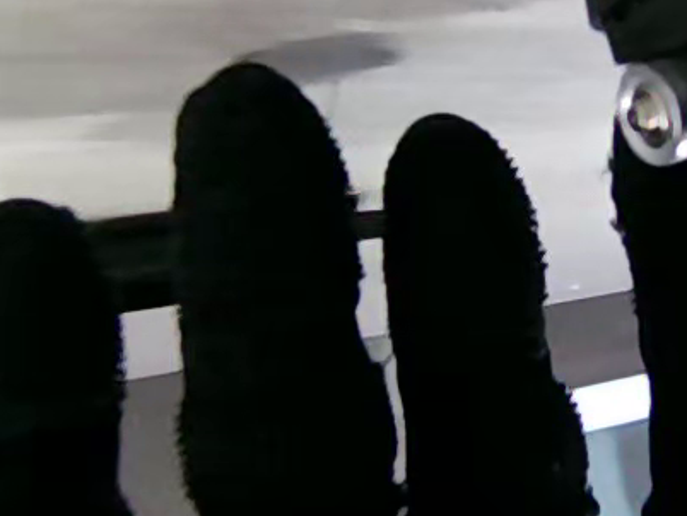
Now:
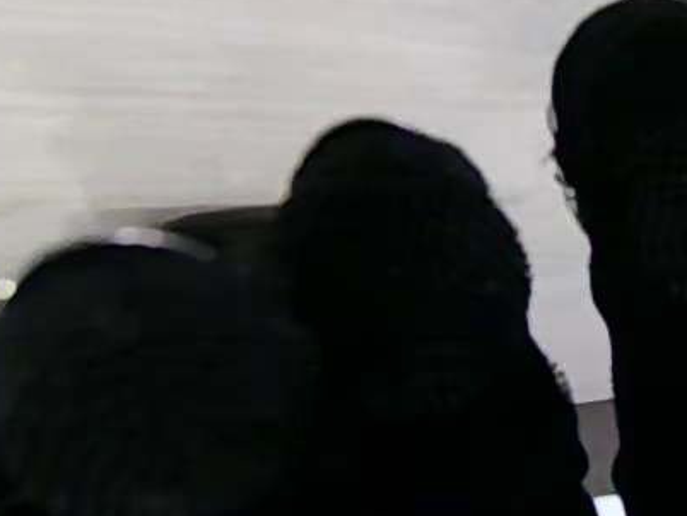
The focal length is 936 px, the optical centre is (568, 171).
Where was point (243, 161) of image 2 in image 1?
[133, 180]
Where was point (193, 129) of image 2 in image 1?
[75, 160]
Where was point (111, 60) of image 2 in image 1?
out of view
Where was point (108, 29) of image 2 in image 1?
out of view
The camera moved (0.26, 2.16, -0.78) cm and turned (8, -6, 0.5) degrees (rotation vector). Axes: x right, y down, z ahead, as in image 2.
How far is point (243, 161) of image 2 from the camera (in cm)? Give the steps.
Same point in image 1: (133, 180)
Lens distortion: small
Corrected for the turn = (133, 180) rotated by (-8, 6, -0.5) degrees = (244, 312)
Parallax in y = 312 − 161 = 151 px
Pixels from centre = 312 − 171 = 141 px
Depth = (focal length × move down − pixels from centre × move ahead) ÷ parallax = (936 × 2.16 − 141 × (-0.78)) ÷ 151 = (2021.76 − (-109.98)) ÷ 151 = 2131.74 ÷ 151 = 14.1 cm
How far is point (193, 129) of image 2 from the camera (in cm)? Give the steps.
Same point in image 1: (75, 160)
Lens distortion: small
Corrected for the turn = (75, 160) rotated by (-8, 6, -0.5) degrees = (191, 293)
Parallax in y = 293 − 129 = 164 px
Pixels from centre = 293 − 171 = 122 px
Depth = (focal length × move down − pixels from centre × move ahead) ÷ parallax = (936 × 2.16 − 122 × (-0.78)) ÷ 164 = (2021.76 − (-95.16)) ÷ 164 = 2116.92 ÷ 164 = 12.9 cm
